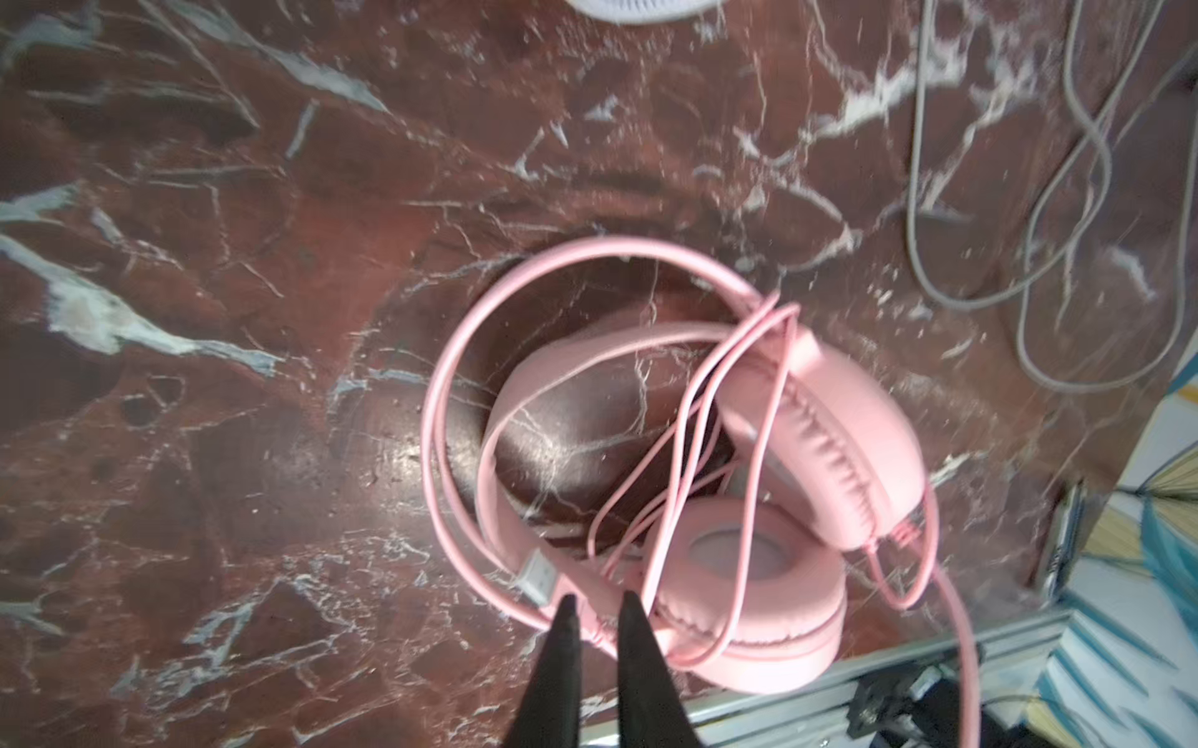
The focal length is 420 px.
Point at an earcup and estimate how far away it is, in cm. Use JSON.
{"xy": [846, 476], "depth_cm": 16.6}
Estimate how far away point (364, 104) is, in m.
0.157
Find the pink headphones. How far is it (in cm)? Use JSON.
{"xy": [738, 578], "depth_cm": 17.1}
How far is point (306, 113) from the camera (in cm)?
15.2
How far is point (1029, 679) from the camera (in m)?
0.581
